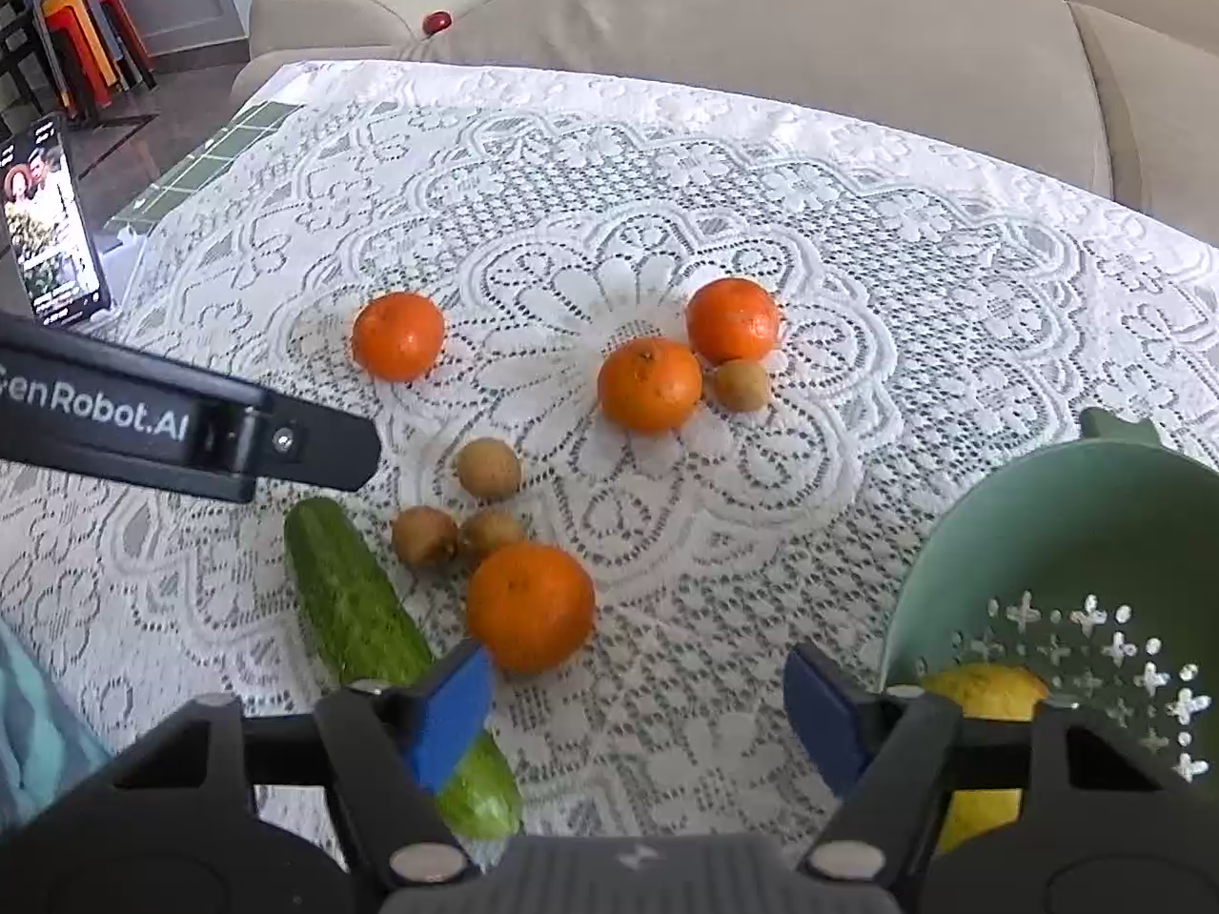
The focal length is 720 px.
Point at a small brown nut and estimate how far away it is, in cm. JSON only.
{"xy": [488, 470], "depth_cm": 29.4}
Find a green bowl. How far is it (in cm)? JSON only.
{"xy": [1213, 642], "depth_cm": 21.3}
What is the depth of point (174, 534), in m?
0.306
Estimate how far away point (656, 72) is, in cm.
55.0
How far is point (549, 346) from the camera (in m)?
0.354
